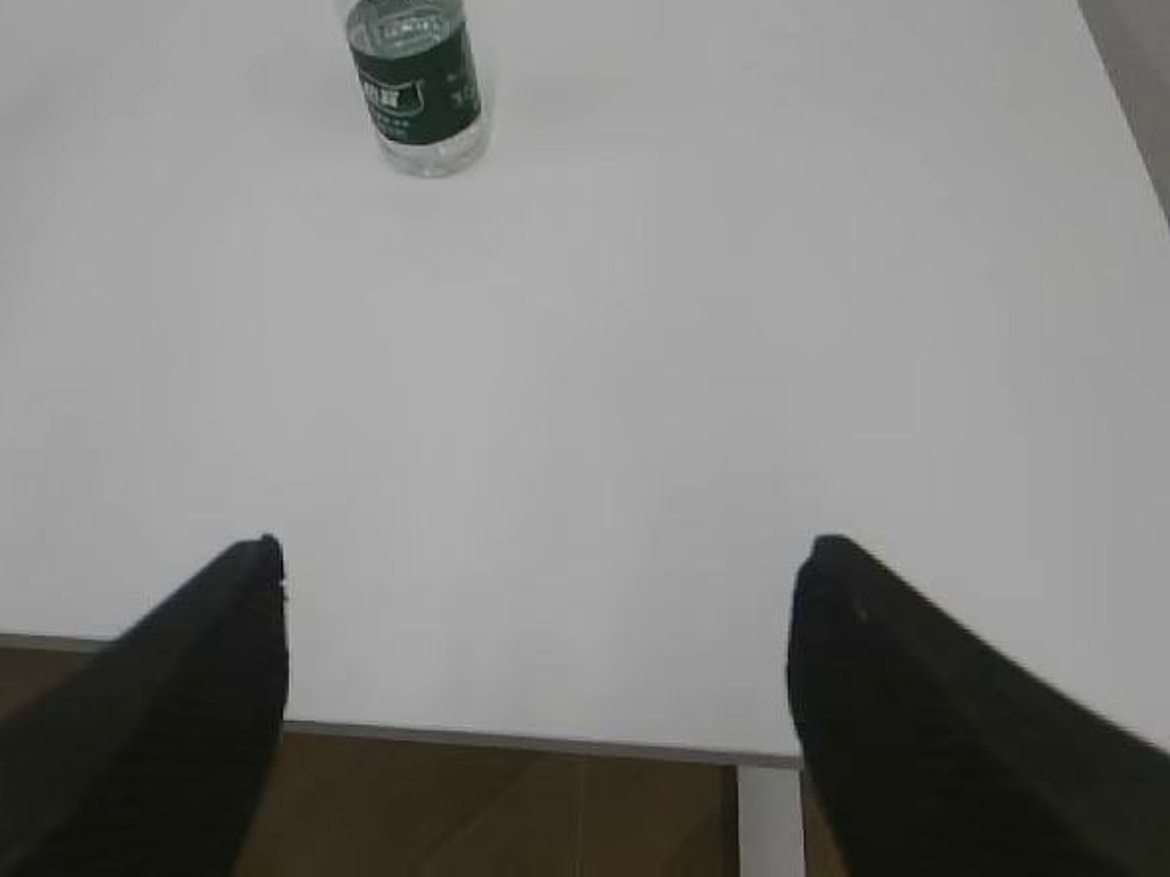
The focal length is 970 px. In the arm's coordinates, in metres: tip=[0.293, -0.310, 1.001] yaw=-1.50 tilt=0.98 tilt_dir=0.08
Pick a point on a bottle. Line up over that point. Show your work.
Bottle: at (414, 66)
Going straight down, the gripper lands at: (541, 818)
Offset right in the image ≈ -0.052 m
Offset up in the image ≈ 0.324 m
Image right, in the arm's axes = (cos(yaw), sin(yaw)) = (cos(-1.50), sin(-1.50)) = (0.071, -0.997)
Image up, in the arm's axes = (-sin(yaw), cos(yaw)) = (0.997, 0.071)
Move = offset right × image right + offset up × image up = -0.052 × (0.071, -0.997) + 0.324 × (0.997, 0.071) = (0.319, 0.075) m
Goal = tip + move = (0.293, -0.310) + (0.319, 0.075) = (0.612, -0.235) m
Length of the move = √(0.319² + 0.075²) = 0.328 m
Already lined up (within 0.02 m)? 0.328 ≥ 0.02, so no
